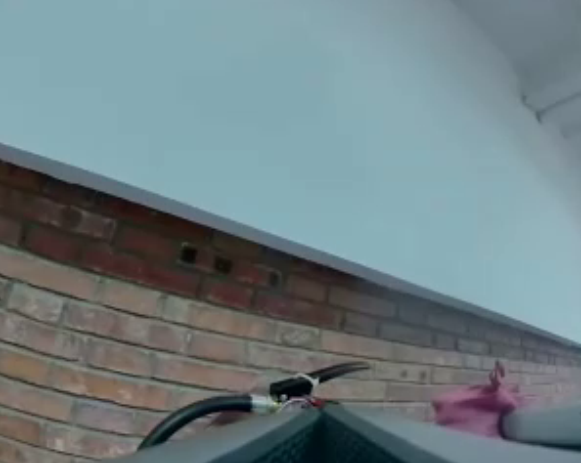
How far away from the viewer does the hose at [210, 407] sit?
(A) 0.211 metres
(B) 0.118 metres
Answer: (A) 0.211 metres
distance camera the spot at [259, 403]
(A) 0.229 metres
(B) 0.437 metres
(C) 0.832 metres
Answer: (A) 0.229 metres
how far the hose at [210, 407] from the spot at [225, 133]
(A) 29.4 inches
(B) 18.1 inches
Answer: (B) 18.1 inches
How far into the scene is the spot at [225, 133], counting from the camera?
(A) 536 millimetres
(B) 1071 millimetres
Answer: (A) 536 millimetres
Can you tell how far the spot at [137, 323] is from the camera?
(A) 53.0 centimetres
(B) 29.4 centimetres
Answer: (A) 53.0 centimetres
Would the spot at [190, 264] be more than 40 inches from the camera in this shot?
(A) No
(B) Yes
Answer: (A) No
